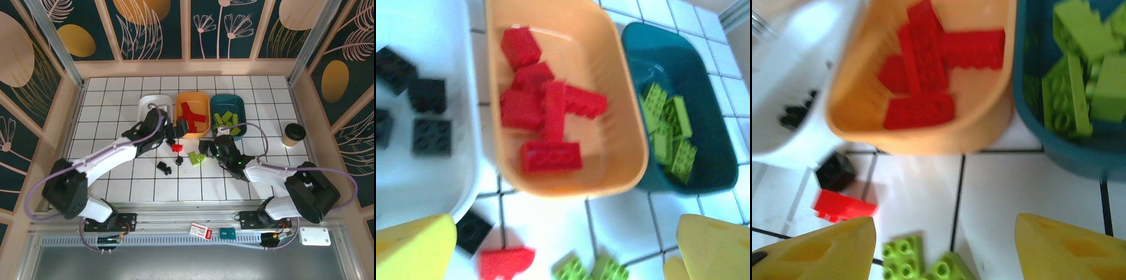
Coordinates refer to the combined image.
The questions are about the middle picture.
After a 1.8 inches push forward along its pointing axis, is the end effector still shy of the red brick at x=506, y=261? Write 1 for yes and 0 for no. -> 1
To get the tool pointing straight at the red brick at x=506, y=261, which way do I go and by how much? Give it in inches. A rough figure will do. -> left: 2 inches, down: 4 inches
